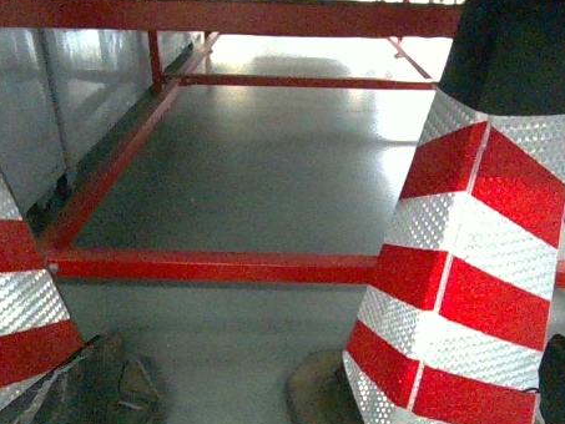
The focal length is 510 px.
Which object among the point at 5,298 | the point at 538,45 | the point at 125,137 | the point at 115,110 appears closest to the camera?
the point at 538,45

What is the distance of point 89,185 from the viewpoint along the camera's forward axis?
1.104m

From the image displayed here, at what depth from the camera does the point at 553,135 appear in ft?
1.469

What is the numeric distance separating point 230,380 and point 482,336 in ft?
1.401

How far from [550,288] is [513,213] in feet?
0.352

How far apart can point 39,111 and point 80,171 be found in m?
0.275

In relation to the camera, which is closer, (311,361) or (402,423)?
(402,423)

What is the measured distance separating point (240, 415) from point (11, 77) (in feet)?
2.593

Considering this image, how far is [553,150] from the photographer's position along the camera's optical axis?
452 mm

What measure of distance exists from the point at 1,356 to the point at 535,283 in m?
0.547

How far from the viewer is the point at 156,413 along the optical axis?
26.80 inches

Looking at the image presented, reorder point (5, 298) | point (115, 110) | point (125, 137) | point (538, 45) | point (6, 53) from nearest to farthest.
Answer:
point (538, 45), point (5, 298), point (6, 53), point (125, 137), point (115, 110)

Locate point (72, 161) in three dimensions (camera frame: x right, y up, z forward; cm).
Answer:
(-52.6, 12.6, 127.9)

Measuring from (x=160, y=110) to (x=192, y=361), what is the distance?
3.387 feet

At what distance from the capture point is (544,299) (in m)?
0.512

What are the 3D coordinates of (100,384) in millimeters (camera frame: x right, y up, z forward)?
(-33, -32, 91)

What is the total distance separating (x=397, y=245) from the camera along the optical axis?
0.570 m

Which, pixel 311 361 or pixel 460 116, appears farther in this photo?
pixel 311 361

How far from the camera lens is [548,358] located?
9.6 centimetres

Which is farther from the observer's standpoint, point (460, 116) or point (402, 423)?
point (402, 423)

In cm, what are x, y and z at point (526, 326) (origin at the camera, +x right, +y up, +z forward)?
(25.7, -12.0, 52.0)

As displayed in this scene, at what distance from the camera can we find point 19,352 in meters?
0.525

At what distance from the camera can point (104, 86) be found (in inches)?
59.44
